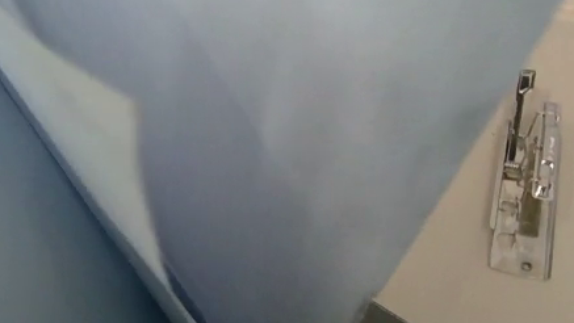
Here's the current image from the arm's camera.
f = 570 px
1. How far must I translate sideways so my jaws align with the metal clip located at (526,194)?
18.5 cm right, more or less.
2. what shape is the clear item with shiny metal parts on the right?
It's a long, narrow, roughly rectangular shape.
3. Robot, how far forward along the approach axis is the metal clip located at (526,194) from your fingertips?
12.1 cm more.
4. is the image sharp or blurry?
Soft, somewhat blurry
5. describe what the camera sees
A large bluish-grey sheet-like surface fills most of the view, with a clear item with shiny metal parts on a beige surface at the right.
